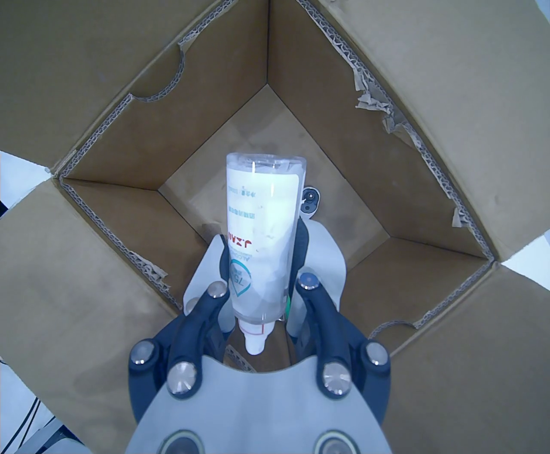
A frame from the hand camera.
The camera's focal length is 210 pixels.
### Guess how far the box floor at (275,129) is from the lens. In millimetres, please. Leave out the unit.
295

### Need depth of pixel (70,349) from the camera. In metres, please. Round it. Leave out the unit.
0.15

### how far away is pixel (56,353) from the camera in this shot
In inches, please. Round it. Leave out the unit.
6

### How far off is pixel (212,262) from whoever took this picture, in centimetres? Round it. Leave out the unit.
10

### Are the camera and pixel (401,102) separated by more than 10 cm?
Yes

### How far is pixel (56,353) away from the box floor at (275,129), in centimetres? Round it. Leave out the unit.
33

